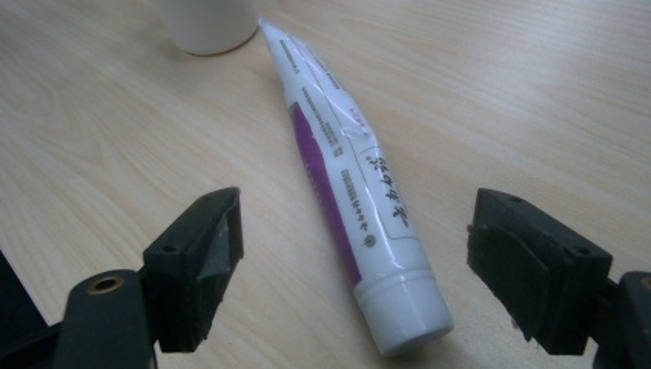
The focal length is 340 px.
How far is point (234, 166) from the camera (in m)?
0.18
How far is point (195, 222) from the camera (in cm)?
7.6
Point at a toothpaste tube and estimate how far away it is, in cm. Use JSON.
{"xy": [401, 303], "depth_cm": 11.1}
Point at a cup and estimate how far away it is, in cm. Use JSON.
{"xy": [211, 26], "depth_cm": 22.6}
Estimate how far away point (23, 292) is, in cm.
15.6
